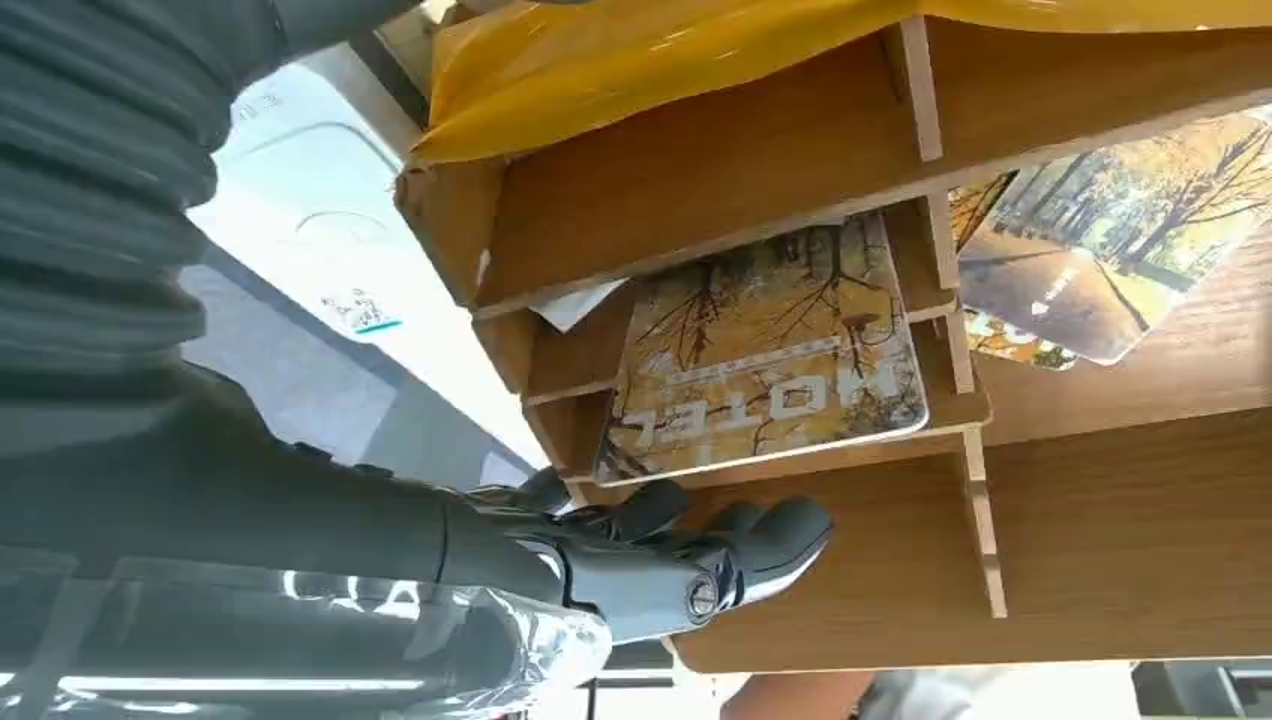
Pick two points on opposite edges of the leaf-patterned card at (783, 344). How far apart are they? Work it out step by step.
Physical size ≈ 5.4 cm
Endpoints: (619, 380), (904, 319)
Apparent size = √((904 − 619)² + (380 − 319)²) = 291 px
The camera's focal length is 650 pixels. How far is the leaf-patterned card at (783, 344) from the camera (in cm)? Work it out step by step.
Depth = focal length × physical size ÷ apparent size = 650 × 5.4 ÷ 291 = 12.1 cm
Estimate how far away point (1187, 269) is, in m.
0.160
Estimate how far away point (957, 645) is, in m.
0.181
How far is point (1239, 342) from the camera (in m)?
0.171
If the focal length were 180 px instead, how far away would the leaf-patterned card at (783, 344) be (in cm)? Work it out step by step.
Depth = focal length × physical size ÷ apparent size = 180 × 5.4 ÷ 291 = 3.3 cm
